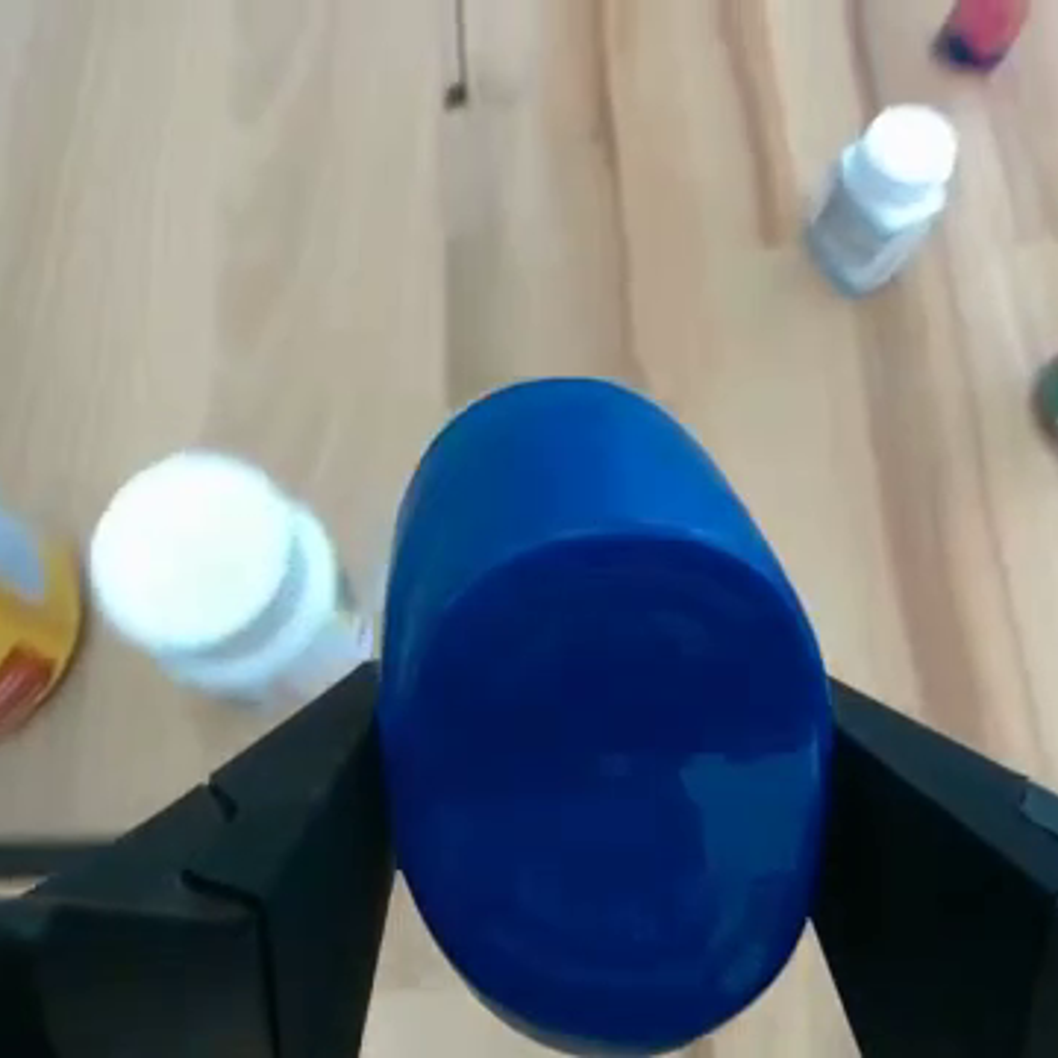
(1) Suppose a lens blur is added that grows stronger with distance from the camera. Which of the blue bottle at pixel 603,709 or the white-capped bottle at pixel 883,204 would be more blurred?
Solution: the white-capped bottle
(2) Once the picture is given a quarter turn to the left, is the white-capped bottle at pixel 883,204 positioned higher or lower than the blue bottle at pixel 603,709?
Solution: higher
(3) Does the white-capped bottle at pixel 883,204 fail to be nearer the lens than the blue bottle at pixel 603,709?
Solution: yes
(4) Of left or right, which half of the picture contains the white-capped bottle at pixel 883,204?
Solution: right
